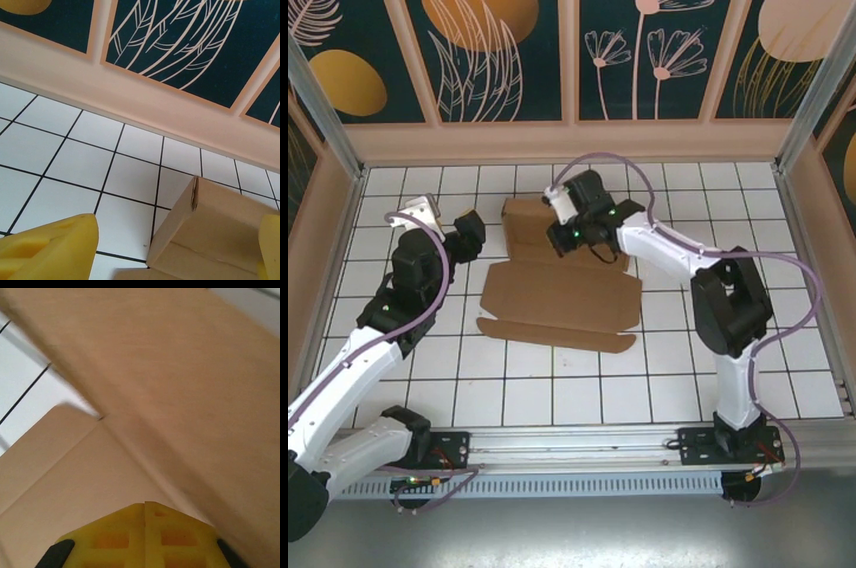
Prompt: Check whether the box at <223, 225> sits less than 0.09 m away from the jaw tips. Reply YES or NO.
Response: NO.

